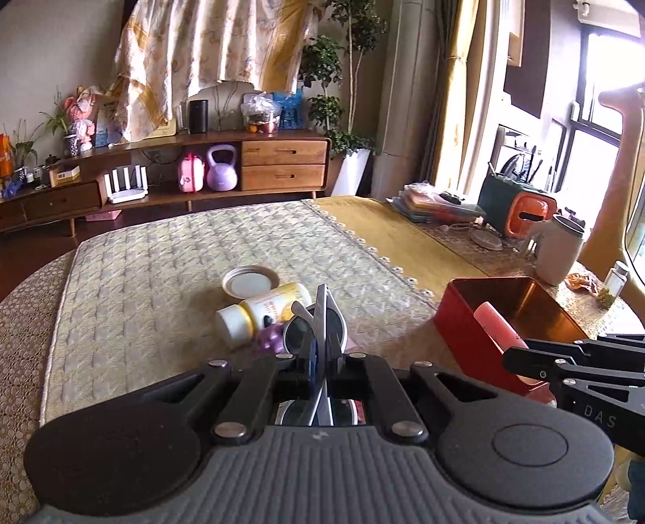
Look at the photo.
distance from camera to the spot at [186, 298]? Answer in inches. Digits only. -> 14.7
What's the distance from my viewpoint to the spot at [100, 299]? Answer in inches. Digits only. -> 13.6
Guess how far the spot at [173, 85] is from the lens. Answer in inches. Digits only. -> 52.2
